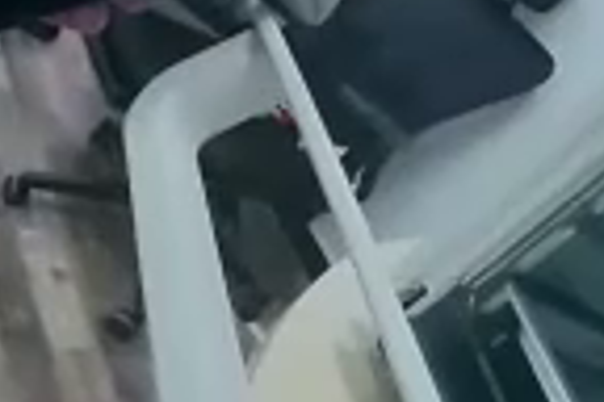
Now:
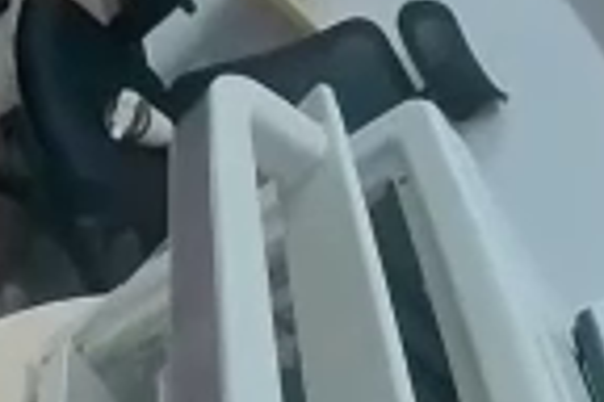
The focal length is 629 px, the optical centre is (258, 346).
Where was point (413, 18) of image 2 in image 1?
out of view
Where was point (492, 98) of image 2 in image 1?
out of view
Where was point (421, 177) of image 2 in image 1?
out of view
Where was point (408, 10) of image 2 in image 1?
out of view
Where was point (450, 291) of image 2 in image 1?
out of view
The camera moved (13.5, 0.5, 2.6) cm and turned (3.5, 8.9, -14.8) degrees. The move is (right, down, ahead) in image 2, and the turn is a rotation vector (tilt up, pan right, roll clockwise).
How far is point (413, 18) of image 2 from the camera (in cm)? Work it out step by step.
Same point in image 1: out of view, so can't triangulate
Depth ≈ 137.4 cm
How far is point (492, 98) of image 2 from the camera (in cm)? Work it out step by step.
Same point in image 1: out of view, so can't triangulate
Depth ≈ 130.9 cm
